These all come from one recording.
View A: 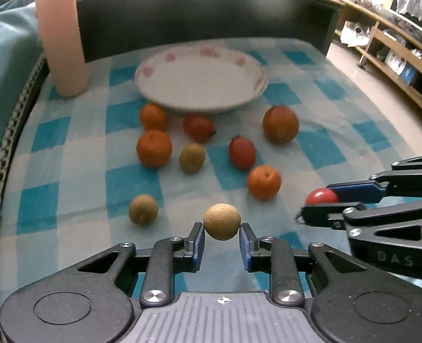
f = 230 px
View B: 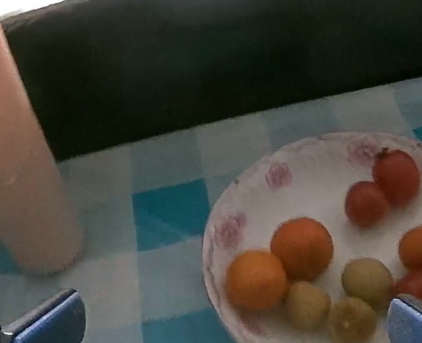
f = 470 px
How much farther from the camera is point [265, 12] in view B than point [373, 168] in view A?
7.8 cm
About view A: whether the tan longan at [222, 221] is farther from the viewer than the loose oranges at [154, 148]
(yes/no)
no
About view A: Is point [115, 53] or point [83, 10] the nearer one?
point [83, 10]
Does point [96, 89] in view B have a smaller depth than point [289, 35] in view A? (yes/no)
yes
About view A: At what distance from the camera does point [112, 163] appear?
21.6 cm
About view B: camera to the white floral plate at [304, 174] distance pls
29.8 cm
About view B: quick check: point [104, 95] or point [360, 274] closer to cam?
point [360, 274]
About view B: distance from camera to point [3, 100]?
21.6 cm
